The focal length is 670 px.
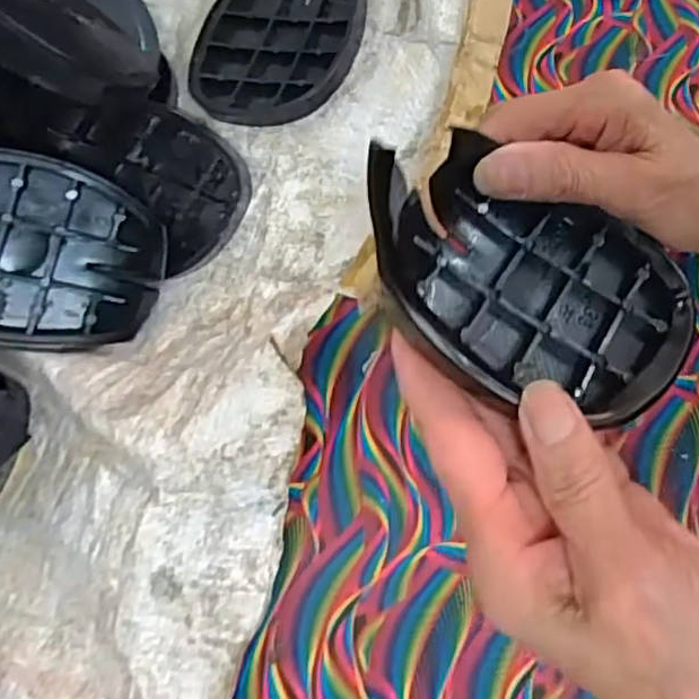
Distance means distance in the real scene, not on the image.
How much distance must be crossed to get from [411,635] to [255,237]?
202 millimetres

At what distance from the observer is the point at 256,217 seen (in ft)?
1.25

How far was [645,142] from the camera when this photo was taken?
0.22 metres

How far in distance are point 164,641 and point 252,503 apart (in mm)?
62

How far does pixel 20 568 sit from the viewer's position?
38.7 cm

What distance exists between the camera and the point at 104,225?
38.8 centimetres

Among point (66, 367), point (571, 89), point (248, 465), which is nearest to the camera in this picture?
point (571, 89)

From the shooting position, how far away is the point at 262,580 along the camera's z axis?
347 millimetres

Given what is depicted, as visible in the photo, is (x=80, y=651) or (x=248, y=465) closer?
(x=248, y=465)

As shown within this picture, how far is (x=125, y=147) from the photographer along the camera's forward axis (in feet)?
1.27

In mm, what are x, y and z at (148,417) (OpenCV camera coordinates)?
(-82, 23, 344)

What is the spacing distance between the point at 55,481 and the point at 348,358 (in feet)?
0.45

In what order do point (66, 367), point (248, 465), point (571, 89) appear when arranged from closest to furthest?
1. point (571, 89)
2. point (248, 465)
3. point (66, 367)

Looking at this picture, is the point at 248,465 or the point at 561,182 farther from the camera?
the point at 248,465

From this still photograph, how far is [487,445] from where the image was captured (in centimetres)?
22.9

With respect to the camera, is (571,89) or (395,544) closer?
(571,89)

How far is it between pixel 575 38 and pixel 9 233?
312 mm

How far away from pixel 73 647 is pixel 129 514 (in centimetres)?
6.5

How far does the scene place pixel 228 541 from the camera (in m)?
0.35

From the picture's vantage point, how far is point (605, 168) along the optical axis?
0.23 metres

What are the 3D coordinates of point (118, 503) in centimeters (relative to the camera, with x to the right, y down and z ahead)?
(-9.3, 5.8, 35.5)

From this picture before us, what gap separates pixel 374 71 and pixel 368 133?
42 millimetres

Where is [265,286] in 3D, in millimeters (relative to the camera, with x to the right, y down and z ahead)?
(-40, -37, 372)
